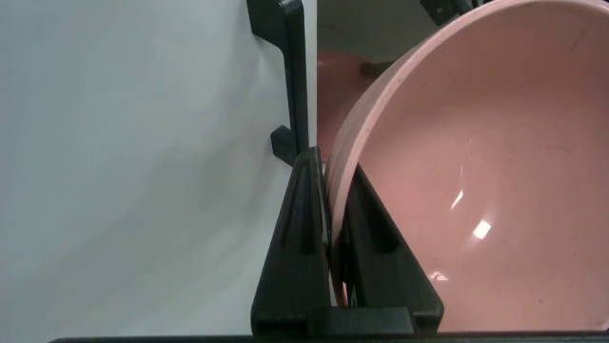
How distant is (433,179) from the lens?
0.495 feet

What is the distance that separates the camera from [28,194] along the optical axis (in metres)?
0.096

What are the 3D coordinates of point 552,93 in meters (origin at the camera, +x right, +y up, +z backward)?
(0.103, 0.033, -0.127)

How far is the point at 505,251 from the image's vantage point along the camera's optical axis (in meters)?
0.154

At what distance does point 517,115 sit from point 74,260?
20.0 centimetres

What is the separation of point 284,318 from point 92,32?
91mm

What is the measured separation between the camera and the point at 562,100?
12.8 centimetres

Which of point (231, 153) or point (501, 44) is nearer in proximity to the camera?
point (501, 44)

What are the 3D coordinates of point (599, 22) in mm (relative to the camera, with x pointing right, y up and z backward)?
(95, 49, -98)

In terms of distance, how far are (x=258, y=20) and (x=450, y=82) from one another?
3.20 inches

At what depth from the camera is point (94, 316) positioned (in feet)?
0.500

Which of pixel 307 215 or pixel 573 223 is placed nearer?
pixel 307 215

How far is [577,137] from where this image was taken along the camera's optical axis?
5.31 inches

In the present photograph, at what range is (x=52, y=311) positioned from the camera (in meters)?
0.130

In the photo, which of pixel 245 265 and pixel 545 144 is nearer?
pixel 545 144

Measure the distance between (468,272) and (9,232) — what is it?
18.9 centimetres

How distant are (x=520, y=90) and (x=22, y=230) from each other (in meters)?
0.195

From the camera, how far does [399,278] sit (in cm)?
6.8

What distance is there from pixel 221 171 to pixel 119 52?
0.268 ft

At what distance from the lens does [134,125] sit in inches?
4.39

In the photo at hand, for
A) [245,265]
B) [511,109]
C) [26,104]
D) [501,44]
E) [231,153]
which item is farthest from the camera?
[245,265]

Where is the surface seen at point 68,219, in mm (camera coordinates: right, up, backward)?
(-87, -17, -112)

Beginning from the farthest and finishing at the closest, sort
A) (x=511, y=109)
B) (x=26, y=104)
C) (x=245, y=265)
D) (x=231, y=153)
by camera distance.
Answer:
(x=245, y=265), (x=231, y=153), (x=511, y=109), (x=26, y=104)
